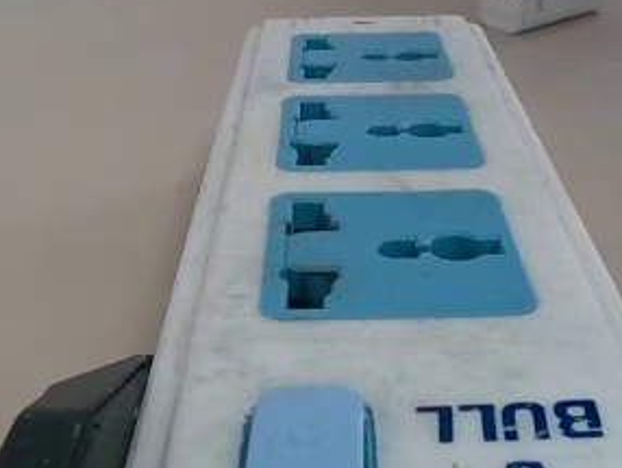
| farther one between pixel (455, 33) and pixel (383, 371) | pixel (455, 33) |
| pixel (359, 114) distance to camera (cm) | 16 |
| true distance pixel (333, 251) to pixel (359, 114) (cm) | 5 |
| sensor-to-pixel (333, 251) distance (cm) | 11 |
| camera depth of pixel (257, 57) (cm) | 19 |
